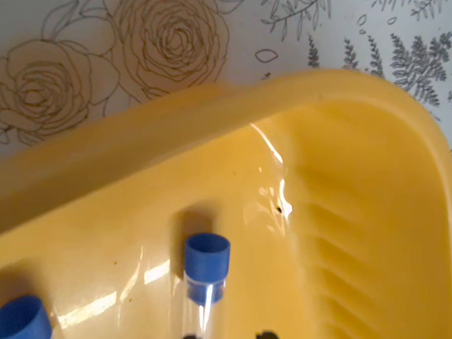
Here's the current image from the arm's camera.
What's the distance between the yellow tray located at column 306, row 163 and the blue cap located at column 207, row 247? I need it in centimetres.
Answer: approx. 4.5 centimetres
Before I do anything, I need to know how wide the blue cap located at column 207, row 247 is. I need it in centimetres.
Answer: approx. 1.5 centimetres
